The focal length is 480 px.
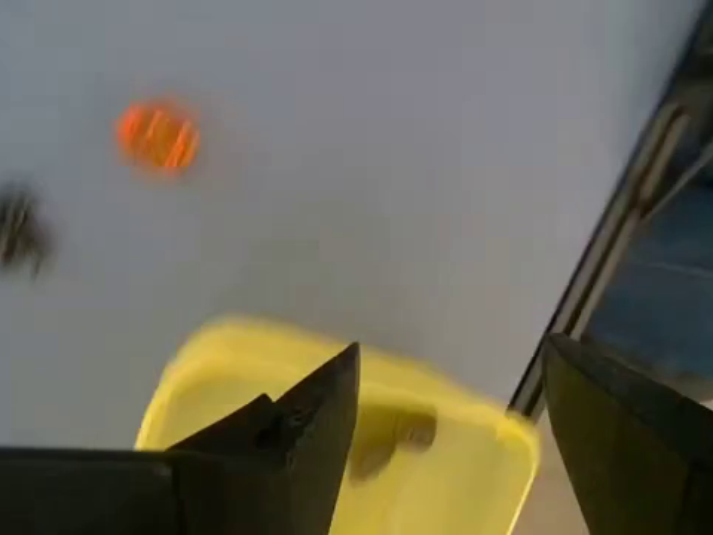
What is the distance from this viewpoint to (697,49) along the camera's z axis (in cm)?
21.9

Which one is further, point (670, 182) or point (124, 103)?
point (670, 182)

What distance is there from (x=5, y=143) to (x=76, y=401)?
90mm

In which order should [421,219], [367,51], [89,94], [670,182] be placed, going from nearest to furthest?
[89,94] < [367,51] < [421,219] < [670,182]

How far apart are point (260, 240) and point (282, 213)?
0.043ft

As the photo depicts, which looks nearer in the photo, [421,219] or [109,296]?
[109,296]

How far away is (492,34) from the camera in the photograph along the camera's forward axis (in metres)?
0.196

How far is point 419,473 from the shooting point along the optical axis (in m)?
0.214

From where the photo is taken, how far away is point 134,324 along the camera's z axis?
0.180 metres

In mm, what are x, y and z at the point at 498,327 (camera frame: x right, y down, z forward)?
(68, 29, 226)

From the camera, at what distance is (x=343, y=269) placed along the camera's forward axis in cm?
19.9

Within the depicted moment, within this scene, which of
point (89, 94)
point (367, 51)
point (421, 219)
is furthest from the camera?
point (421, 219)

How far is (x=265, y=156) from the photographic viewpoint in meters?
0.181

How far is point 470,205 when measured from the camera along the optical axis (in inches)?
8.23

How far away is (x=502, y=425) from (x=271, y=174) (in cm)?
12.3

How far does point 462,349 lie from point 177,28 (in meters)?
0.171

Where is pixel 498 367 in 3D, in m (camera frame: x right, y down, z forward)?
(0.070, 0.049, 0.231)

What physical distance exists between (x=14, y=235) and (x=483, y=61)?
0.182m

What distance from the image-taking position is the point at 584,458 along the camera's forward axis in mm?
81

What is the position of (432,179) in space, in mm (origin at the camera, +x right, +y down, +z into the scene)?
(33, -37, 202)

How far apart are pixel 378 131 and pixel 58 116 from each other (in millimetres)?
108

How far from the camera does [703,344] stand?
0.432 metres
